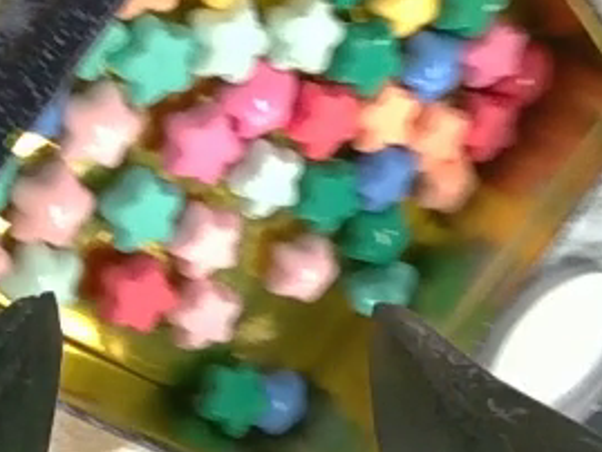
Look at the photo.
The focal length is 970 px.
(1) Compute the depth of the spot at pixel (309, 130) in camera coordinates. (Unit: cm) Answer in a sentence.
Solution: The spot at pixel (309, 130) sits 28.4 centimeters from the camera.
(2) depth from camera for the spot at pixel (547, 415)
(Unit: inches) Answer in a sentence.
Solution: The camera sees the spot at pixel (547, 415) at a depth of 4.0 inches.
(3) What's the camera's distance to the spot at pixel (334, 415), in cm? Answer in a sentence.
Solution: Looking through the camera, the spot at pixel (334, 415) is about 33.8 centimeters away.
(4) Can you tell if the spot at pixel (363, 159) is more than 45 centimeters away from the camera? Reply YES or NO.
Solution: NO
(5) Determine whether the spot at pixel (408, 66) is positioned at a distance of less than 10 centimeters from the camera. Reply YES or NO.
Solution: NO
